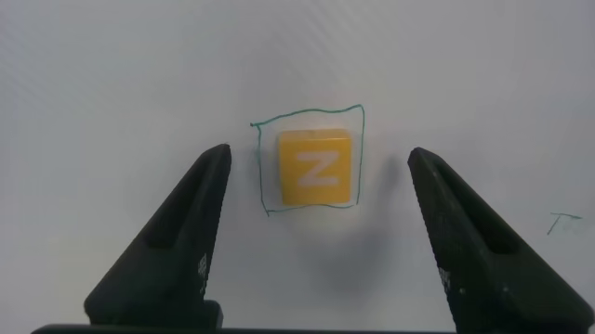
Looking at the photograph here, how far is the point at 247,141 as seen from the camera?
5.36 inches

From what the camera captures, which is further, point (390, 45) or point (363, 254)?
point (363, 254)

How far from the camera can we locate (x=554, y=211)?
0.522 feet

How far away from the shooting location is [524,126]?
0.461 feet

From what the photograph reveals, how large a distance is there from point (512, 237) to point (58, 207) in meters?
0.183

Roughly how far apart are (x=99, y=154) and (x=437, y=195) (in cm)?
14.0

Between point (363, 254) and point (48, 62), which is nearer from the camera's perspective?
point (48, 62)

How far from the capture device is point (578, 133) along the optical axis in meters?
0.143

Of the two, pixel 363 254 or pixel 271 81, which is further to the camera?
pixel 363 254

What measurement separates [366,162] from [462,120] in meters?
0.047

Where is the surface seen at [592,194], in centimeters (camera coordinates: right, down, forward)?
(15.5, 1.3, 15.6)

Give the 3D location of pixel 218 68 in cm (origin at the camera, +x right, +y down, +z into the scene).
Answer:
(-3.2, -4.2, 12.4)

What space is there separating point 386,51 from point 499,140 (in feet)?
0.234

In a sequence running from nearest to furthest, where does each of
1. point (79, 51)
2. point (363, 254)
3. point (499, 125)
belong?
point (79, 51) < point (499, 125) < point (363, 254)

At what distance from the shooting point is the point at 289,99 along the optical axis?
5.13 inches

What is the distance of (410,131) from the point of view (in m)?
0.138

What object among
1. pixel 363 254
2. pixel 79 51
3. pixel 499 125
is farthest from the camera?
pixel 363 254

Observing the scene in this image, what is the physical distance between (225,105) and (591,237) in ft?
0.686

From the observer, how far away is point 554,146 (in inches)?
5.71

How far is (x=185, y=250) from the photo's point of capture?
0.256 ft

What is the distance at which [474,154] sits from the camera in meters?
0.144

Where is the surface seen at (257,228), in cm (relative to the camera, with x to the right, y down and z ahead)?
(-1.9, 3.0, 15.3)

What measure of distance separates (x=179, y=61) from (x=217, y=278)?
0.111 meters
